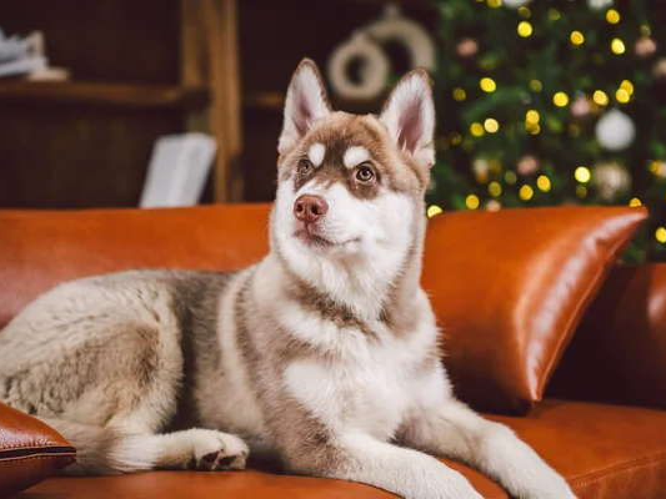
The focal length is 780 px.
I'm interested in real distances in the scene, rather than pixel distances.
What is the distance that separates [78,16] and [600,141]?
2.57 metres

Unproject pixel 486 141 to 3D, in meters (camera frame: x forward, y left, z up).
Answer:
(3.89, -0.76, 0.54)

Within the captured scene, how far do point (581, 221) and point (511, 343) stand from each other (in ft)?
1.34

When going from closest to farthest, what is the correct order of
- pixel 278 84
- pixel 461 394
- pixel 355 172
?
pixel 355 172, pixel 461 394, pixel 278 84

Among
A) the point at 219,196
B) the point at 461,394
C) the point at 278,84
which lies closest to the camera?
the point at 461,394

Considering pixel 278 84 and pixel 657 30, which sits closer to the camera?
pixel 657 30

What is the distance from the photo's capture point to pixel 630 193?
3.69m

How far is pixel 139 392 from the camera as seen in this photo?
174 cm

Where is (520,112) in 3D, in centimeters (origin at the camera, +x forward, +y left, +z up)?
(381, -91, 66)

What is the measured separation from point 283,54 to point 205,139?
1068 millimetres

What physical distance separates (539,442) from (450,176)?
2.31 meters

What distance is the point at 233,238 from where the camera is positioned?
2.32m

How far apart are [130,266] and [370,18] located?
302cm

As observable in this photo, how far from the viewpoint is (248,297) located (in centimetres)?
185

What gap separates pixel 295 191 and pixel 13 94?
2104mm

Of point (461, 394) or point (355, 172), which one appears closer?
point (355, 172)

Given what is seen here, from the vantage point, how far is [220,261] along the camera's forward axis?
228 cm

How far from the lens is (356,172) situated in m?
1.69

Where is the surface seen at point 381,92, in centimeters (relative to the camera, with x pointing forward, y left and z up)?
(431, -27, 86)

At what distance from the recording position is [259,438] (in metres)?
1.73

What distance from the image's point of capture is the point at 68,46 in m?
3.78

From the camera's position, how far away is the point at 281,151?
74.2 inches

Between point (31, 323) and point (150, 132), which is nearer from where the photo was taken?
point (31, 323)
